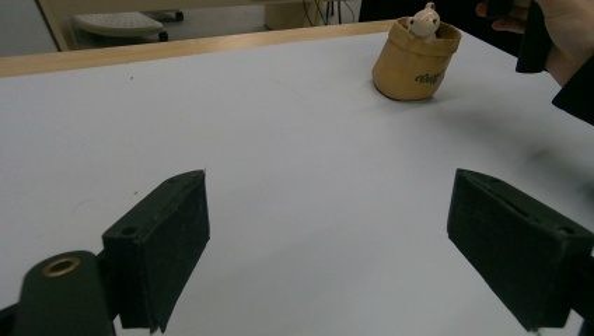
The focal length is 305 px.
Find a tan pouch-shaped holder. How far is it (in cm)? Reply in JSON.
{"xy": [414, 63], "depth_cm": 33.7}
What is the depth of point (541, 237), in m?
0.07
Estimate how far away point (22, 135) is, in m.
0.26
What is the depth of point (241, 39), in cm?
47.9
